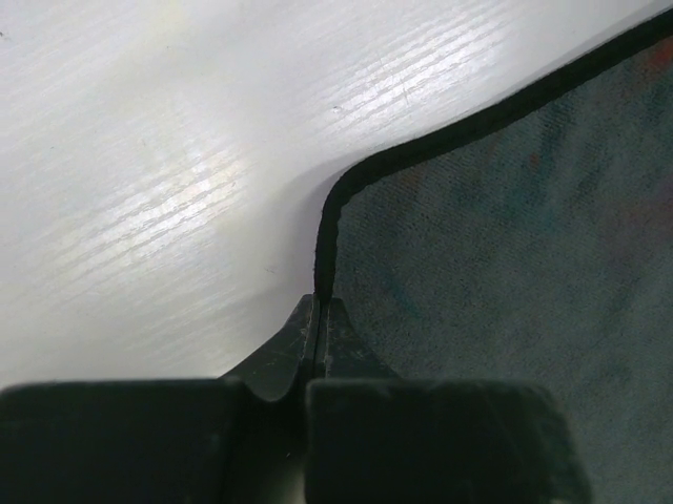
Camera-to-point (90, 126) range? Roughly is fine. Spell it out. one hundred forty-one millimetres
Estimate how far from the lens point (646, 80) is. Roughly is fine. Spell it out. one hundred sixty-nine millimetres
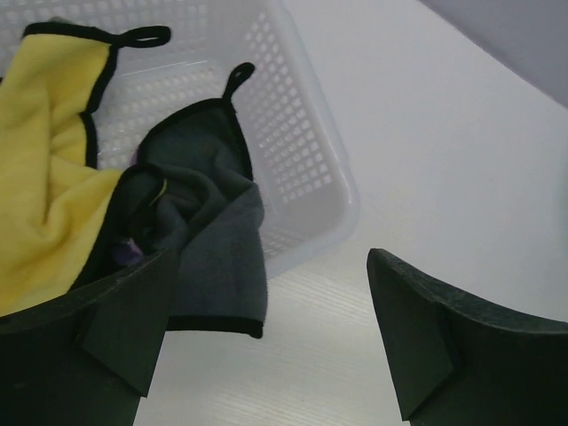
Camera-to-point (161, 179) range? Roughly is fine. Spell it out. two hundred ninety-nine millimetres
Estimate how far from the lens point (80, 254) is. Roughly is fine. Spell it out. two hundred forty-eight millimetres
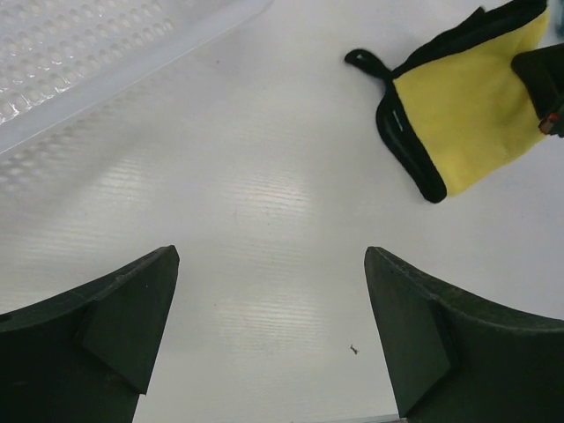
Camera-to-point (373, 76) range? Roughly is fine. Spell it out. three hundred fifty-two millimetres
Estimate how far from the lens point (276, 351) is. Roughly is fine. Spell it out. three hundred thirteen millimetres
